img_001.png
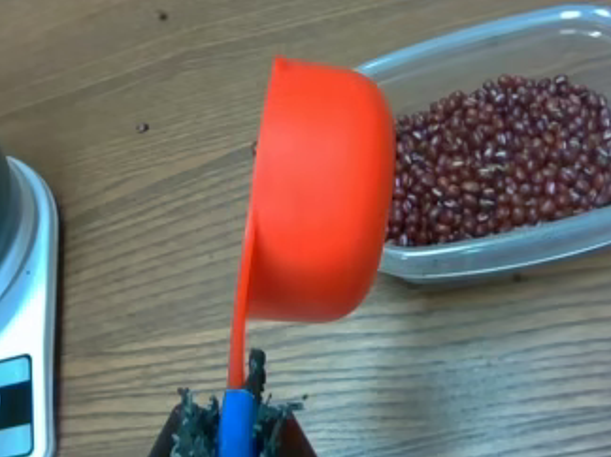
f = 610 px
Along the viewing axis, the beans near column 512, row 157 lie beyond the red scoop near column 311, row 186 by 0.185 m.
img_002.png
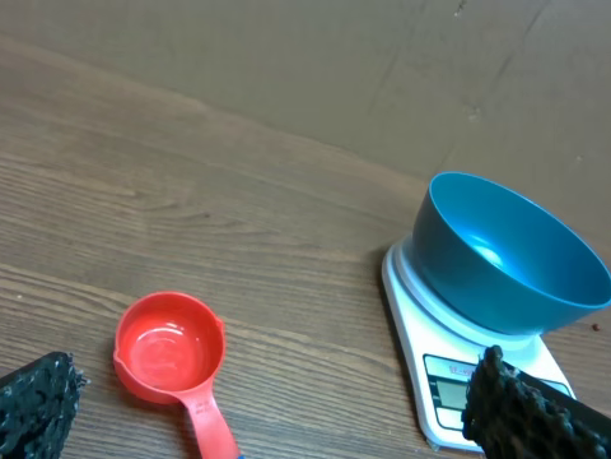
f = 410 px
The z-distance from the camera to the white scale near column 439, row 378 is 0.315 m.
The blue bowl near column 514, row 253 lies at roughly 0.438 m from the camera.
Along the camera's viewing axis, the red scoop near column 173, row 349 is 0.249 m out.
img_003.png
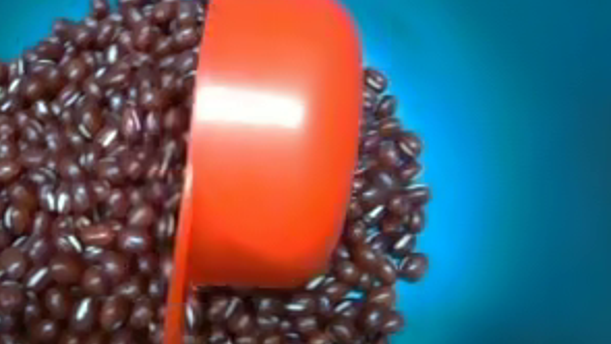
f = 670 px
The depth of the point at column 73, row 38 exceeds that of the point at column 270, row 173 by 0.053 m.
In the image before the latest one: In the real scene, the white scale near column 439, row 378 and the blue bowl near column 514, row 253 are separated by 0.189 m, point to point.
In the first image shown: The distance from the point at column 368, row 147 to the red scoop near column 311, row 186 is 0.014 m.
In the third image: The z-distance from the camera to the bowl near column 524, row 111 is 0.167 m.
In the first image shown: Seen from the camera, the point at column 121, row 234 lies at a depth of 0.390 m.
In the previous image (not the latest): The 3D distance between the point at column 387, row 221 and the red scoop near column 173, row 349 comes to 0.332 m.
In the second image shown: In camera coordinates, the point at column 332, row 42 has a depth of 0.544 m.
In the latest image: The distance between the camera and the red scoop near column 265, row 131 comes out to 0.125 m.
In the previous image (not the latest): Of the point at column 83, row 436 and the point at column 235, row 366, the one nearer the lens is the point at column 83, row 436.
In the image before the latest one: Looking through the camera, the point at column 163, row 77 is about 0.560 m away.
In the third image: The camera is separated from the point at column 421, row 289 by 0.175 m.
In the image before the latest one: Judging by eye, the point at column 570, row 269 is 0.400 m from the camera.
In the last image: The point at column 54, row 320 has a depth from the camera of 0.142 m.
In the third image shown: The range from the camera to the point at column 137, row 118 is 0.166 m.
